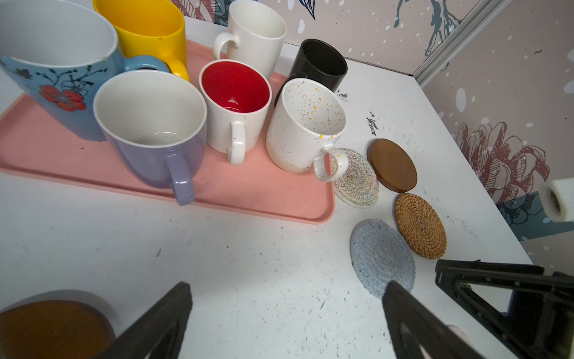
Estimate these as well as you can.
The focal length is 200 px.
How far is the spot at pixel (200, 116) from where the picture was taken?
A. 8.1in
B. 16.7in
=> A
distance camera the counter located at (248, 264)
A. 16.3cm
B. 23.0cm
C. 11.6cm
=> B
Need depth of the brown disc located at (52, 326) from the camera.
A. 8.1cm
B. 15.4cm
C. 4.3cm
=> B
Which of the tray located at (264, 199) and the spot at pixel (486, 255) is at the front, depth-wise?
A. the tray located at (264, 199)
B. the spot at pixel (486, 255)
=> A
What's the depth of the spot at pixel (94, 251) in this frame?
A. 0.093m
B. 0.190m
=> B
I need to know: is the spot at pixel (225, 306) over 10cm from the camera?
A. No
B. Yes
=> B
